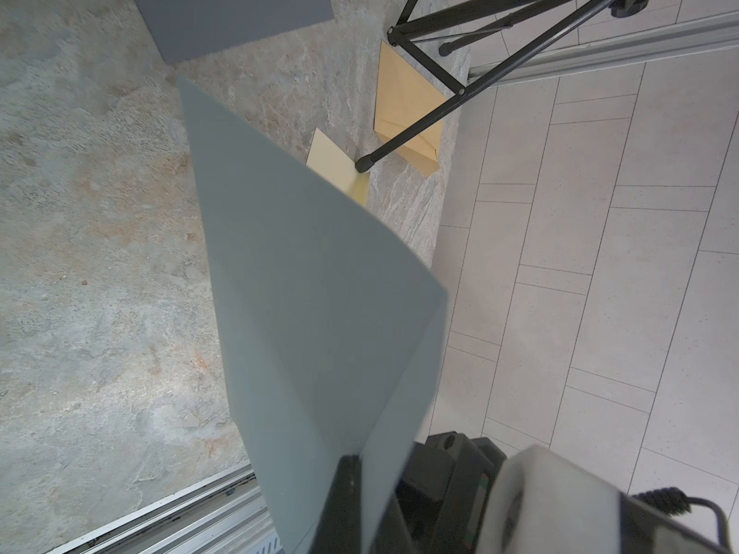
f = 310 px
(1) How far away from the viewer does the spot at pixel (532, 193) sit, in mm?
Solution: 667
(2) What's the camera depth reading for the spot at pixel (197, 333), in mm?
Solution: 310
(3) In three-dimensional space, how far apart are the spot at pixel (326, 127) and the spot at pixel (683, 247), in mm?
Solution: 613
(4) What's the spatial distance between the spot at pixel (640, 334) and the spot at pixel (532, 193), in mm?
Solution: 316
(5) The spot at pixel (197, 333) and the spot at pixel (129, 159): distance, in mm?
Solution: 156
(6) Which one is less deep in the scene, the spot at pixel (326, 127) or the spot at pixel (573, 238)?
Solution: spot at pixel (326, 127)
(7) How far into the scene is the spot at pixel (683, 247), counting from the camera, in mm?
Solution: 532
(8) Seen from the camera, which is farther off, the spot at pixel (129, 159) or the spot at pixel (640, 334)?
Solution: spot at pixel (640, 334)
